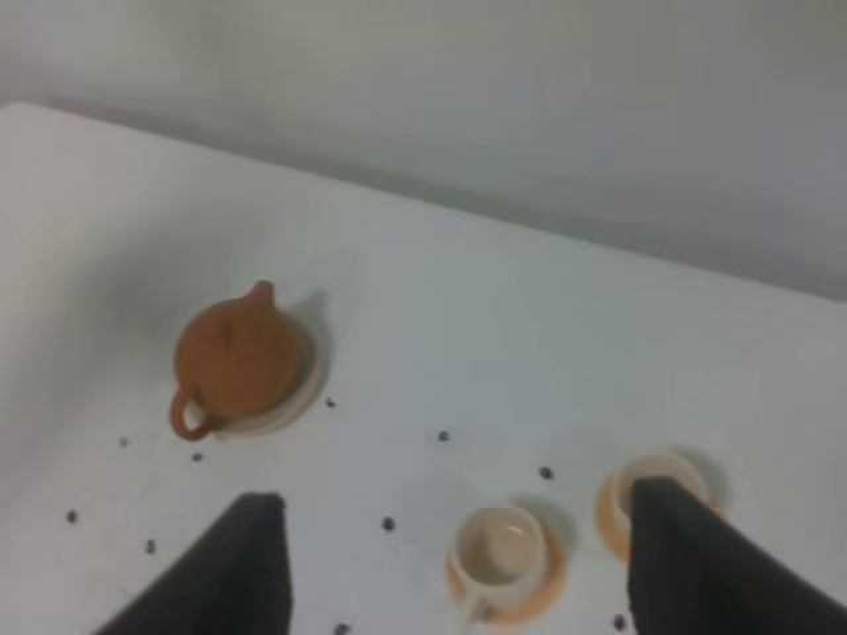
Operator: please estimate depth for the round orange-brown clay teapot at pixel 240,356
A) 22 inches
B) 12 inches
Robot: A
Operator: Do you know how wide the round orange-brown clay teapot at pixel 240,356 is?
A) 18 inches
B) 3 inches
C) 11 inches
D) 6 inches
Robot: B
